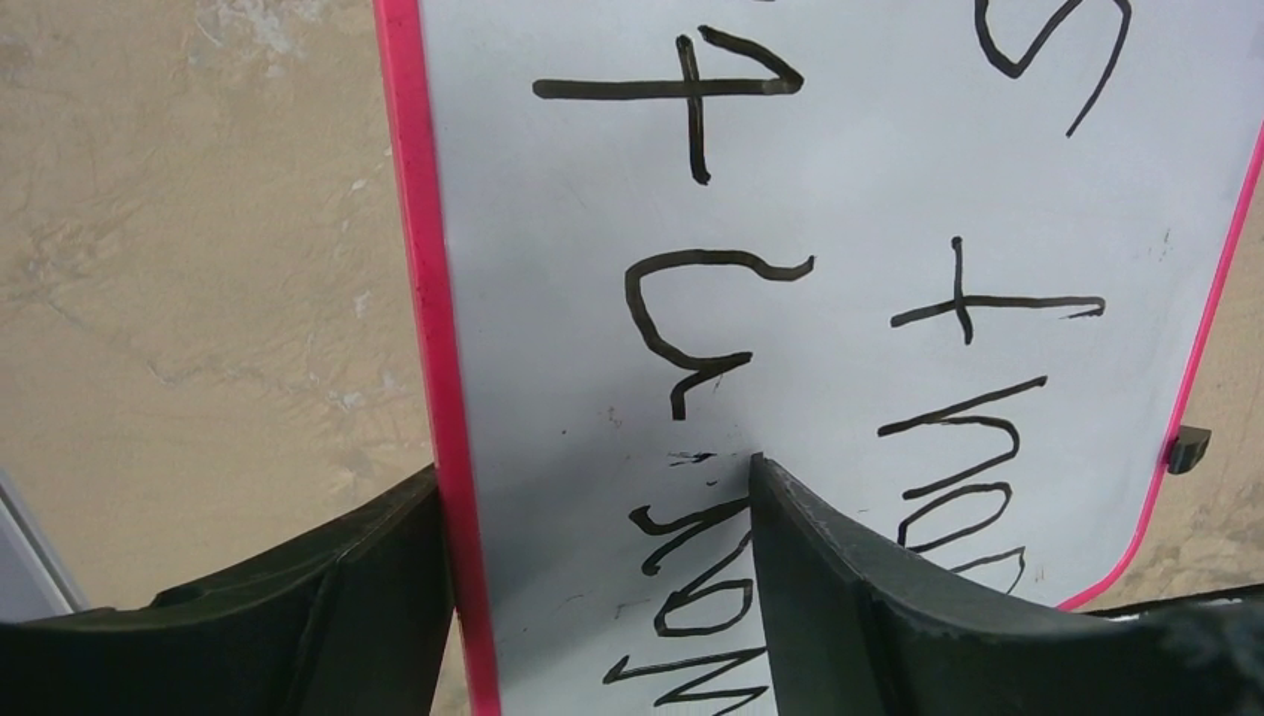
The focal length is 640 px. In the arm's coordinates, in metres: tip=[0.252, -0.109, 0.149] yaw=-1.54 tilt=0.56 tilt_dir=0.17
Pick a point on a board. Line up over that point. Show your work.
Board: pixel (828, 234)
Spot straight below the gripper: (607, 468)
Error right in the picture ≈ 0.048 m
Error up in the picture ≈ 0.053 m
Picture right, in the arm's axes = (cos(yaw), sin(yaw)) = (cos(-1.54), sin(-1.54)) = (0.031, -1.000)
Picture up, in the arm's axes = (-sin(yaw), cos(yaw)) = (1.000, 0.031)
Move = error right × picture right + error up × picture up = 0.048 × (0.031, -1.000) + 0.053 × (1.000, 0.031) = (0.054, -0.046) m
New position = tip + move = (0.252, -0.109) + (0.054, -0.046) = (0.306, -0.155) m
Distance to move = √(0.054² + (-0.046)²) = 0.071 m
Lined up already (within 0.02 m)? 0.071 ≥ 0.02, so no
